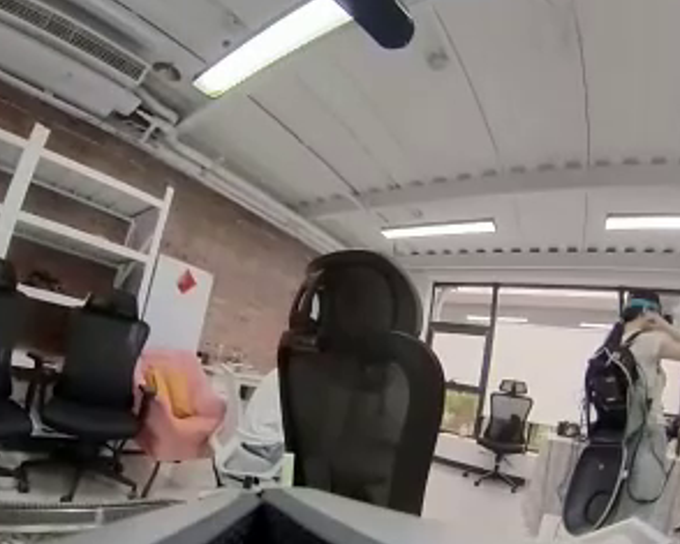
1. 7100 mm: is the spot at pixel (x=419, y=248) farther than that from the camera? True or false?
false
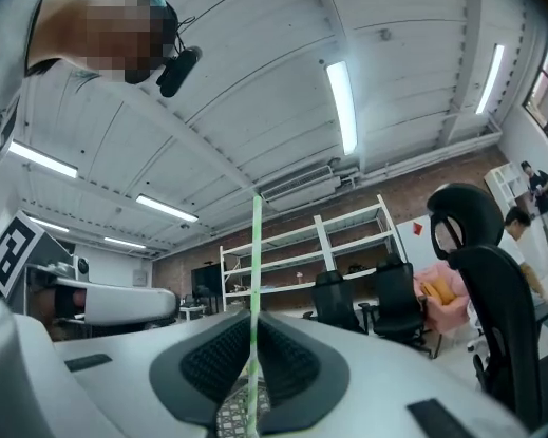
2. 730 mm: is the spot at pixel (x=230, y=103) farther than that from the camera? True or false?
true
